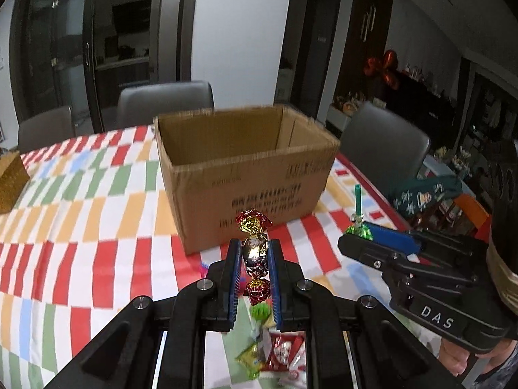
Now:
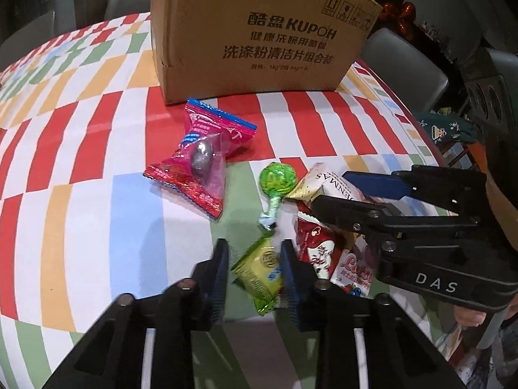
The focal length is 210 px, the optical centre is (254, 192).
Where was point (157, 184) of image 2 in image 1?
hidden
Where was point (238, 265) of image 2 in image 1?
[239, 356]
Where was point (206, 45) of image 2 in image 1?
[207, 225]
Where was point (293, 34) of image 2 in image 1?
[266, 200]
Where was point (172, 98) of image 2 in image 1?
[190, 252]
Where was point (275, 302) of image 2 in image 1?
[258, 374]
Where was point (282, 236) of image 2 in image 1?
[263, 340]
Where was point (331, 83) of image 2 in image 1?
[307, 211]
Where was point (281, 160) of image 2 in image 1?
hidden
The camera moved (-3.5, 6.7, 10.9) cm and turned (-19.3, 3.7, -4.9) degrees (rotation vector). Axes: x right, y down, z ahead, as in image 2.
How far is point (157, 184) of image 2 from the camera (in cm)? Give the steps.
Same point in image 1: hidden, so can't triangulate
Depth by eye ~ 13.8 cm
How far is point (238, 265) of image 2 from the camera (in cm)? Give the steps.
Same point in image 1: (239, 356)
Lens distortion: too large to triangulate
Depth by eye ~ 10.8 cm
